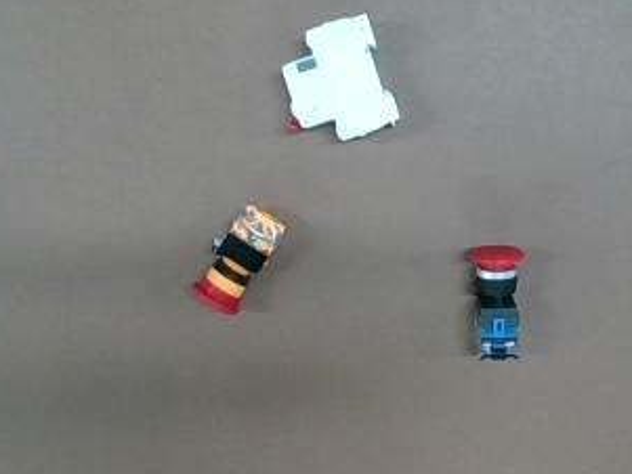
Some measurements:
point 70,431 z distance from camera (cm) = 64.9
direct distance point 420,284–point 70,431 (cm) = 29.9
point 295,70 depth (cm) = 55.8
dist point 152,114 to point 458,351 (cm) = 28.6
